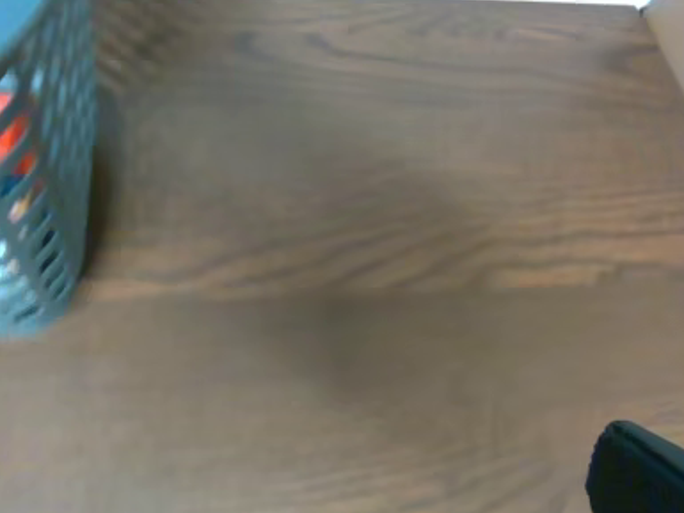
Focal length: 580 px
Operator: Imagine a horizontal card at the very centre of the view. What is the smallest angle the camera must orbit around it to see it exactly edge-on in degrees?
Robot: Approximately 59°.
